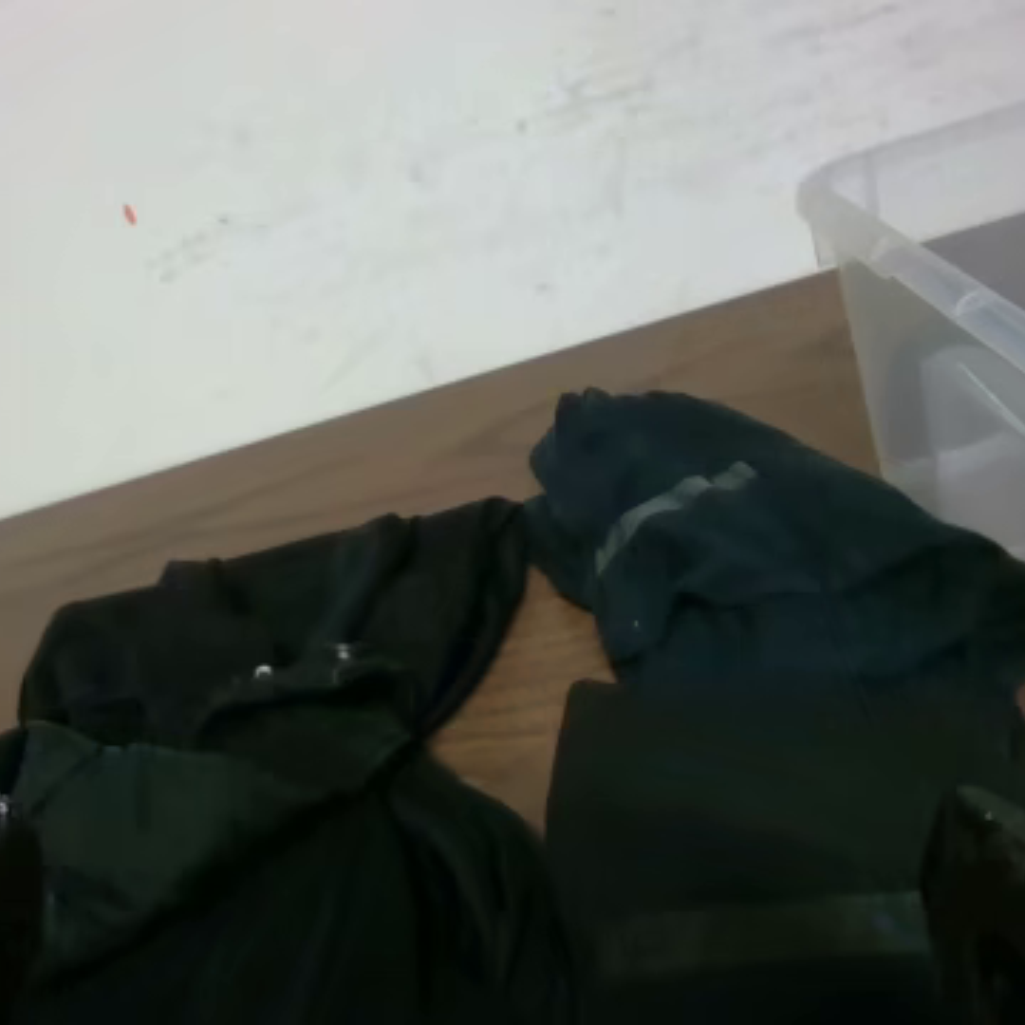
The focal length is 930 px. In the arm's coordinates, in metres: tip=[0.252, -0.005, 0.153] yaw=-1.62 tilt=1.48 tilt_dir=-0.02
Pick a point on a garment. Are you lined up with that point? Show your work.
Garment: at (294, 881)
Spot straight below the gripper: below the picture
Error right in the picture ≈ -0.080 m
Error up in the picture ≈ 0.095 m
Picture right, in the arm's axes = (cos(yaw), sin(yaw)) = (cos(-1.62), sin(-1.62)) = (-0.049, -0.999)
Picture up, in the arm's axes = (-sin(yaw), cos(yaw)) = (0.999, -0.049)
Move = error right × picture right + error up × picture up = -0.080 × (-0.049, -0.999) + 0.095 × (0.999, -0.049) = (0.099, 0.075) m
Goal = tip + move = (0.252, -0.005) + (0.099, 0.075) = (0.351, 0.070) m
Distance to move = √(0.099² + 0.075²) = 0.124 m
Lined up (within 0.02 m)? 0.124 ≥ 0.02, so no
